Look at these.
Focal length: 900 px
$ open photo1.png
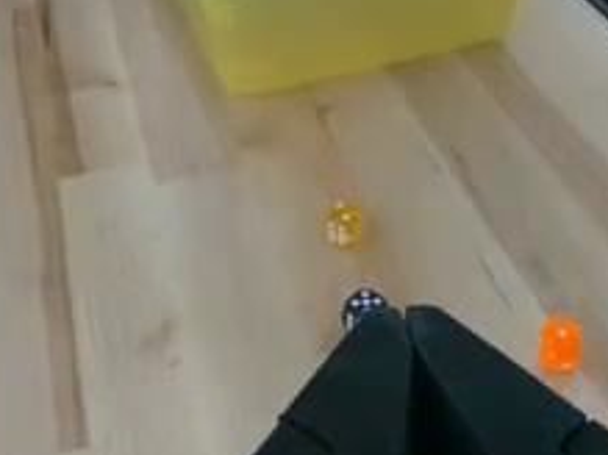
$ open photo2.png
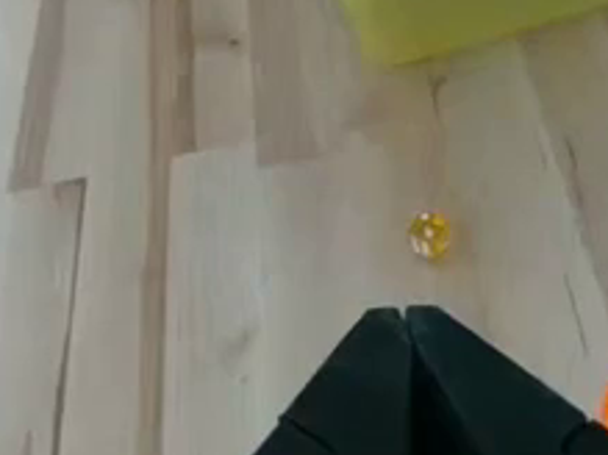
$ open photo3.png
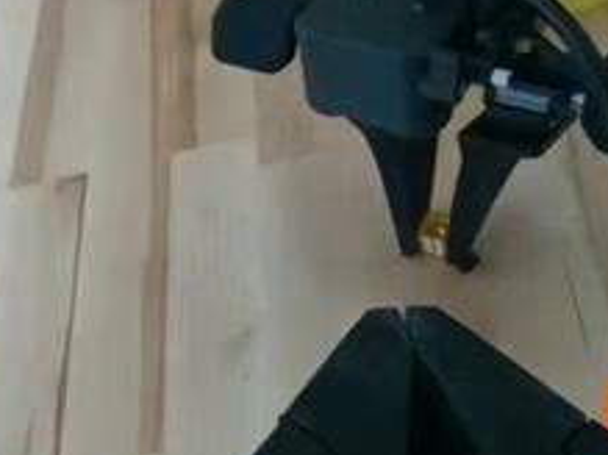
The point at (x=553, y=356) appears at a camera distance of 34 centimeters.
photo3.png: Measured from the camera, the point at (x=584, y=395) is 33 centimeters away.
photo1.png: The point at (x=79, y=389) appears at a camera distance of 34 centimeters.
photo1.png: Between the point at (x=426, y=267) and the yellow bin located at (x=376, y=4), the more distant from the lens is the yellow bin located at (x=376, y=4).
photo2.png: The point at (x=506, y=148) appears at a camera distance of 40 centimeters.
